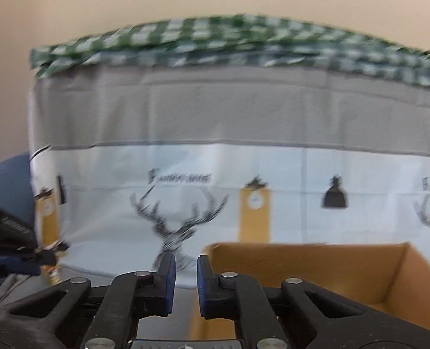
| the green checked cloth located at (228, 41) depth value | 55.1 centimetres |
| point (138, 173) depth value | 57.9 centimetres |
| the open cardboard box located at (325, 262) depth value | 33.3 centimetres |
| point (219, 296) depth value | 9.2 centimetres |
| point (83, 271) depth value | 44.7 centimetres |
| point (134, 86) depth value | 57.6 centimetres |
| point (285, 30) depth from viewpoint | 59.6 centimetres |
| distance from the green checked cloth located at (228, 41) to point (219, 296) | 55.6 centimetres |
